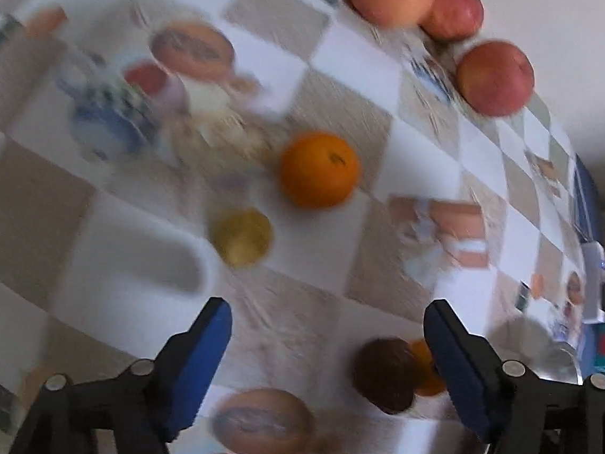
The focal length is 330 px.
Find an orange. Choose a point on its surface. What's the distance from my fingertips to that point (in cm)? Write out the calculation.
Where the fingertips would meet: pixel (324, 299), depth ≈ 13.1 cm
Orange: pixel (320, 168), depth ≈ 14.5 cm
Ahead = object depth - fingertip depth = 14.5 - 13.1 = 1.4 cm
Right of the fingertips ≈ -0.2 cm
Down from the fingertips ≈ -5.6 cm
Total distance = sqrt(ahead^2 + right^2 + down^2) = sqrt(1.4^2 + (-0.2)^2 + (-5.6)^2) = 5.8 cm
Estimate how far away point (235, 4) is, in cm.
17.6
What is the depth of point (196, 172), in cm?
14.7
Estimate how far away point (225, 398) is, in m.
0.127
